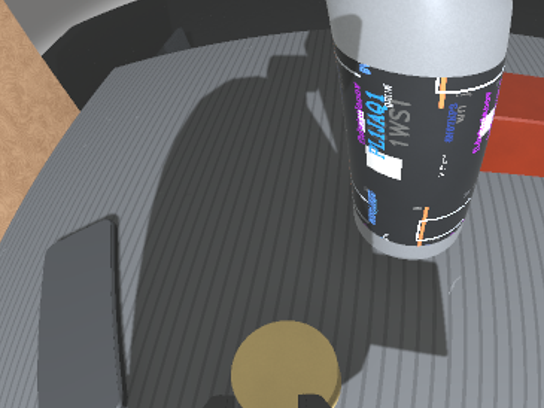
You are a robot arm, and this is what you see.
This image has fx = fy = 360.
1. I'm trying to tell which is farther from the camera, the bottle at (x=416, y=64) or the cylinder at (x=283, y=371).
the cylinder
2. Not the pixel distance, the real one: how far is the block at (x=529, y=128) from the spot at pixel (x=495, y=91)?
9.7 cm
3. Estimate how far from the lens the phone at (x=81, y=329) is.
20.4 cm
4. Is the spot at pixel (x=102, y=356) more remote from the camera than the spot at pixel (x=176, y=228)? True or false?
false
